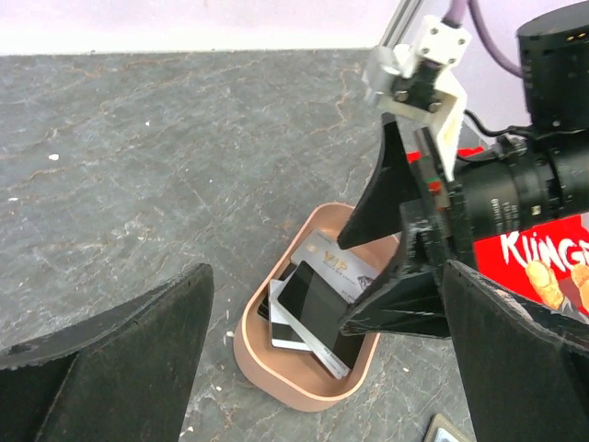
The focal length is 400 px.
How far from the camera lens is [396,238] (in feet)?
1.303

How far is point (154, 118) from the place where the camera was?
1.466 feet

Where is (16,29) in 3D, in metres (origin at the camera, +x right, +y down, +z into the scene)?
(-0.284, -0.196, 0.435)

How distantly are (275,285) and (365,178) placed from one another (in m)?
0.240

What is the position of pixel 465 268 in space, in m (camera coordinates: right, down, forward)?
(0.057, 0.016, 0.128)

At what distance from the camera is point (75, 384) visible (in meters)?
0.072

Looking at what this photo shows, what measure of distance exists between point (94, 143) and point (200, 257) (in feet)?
0.517

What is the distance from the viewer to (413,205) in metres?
0.200

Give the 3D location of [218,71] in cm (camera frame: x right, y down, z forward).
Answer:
(-10.0, -20.0, 54.3)

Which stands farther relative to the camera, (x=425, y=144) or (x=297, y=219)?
(x=297, y=219)

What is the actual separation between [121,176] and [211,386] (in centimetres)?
21.0

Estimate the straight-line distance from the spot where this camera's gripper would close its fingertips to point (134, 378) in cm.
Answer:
7.6

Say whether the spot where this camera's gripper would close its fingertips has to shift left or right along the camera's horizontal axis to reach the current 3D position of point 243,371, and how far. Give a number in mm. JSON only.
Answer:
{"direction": "left", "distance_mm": 49}

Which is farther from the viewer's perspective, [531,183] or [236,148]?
[236,148]

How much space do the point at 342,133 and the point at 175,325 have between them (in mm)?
474

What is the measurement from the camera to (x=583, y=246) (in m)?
0.554

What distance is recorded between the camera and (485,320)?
4.07 inches

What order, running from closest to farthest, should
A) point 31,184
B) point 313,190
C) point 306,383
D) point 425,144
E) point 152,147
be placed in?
point 425,144
point 306,383
point 31,184
point 152,147
point 313,190

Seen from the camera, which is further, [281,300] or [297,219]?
[297,219]

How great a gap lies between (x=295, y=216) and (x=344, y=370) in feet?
0.559

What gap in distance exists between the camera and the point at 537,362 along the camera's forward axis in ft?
0.251

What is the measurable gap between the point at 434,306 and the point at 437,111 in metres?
0.116

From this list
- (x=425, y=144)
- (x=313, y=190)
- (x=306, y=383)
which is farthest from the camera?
(x=313, y=190)

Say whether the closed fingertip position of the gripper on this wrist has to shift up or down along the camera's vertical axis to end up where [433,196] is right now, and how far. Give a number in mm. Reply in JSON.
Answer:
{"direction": "up", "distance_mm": 32}

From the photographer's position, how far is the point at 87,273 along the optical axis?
0.317 meters

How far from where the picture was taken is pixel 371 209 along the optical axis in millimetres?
322

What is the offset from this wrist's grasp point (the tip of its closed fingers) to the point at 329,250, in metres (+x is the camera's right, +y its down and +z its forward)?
(0.023, 0.011, 0.245)
